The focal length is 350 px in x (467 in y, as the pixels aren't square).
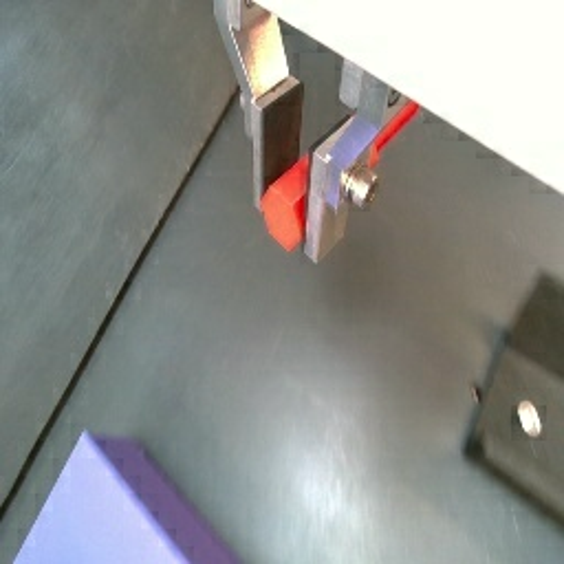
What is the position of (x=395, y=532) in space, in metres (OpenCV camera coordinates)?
(0.072, 0.112, 0.206)

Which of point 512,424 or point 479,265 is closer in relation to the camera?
point 512,424

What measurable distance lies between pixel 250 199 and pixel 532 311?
0.211 metres

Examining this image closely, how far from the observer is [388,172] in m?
0.274

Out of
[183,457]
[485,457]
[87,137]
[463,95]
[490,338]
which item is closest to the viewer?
[463,95]

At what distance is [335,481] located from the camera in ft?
0.728

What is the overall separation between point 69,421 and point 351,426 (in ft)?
0.761

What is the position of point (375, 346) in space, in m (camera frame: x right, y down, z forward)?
(0.070, 0.032, 0.239)

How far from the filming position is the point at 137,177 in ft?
0.986

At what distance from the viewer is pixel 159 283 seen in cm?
30.3

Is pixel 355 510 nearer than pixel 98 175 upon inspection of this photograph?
Yes

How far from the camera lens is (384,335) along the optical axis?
23.9 centimetres

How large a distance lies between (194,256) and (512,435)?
0.807ft

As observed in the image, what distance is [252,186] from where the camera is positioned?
30.6 cm

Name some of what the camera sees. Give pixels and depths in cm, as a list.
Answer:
- peg (287, 210): 14.2 cm

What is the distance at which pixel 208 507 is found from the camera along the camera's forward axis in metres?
0.238

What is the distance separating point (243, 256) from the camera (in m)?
0.287

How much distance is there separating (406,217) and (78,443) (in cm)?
25.5
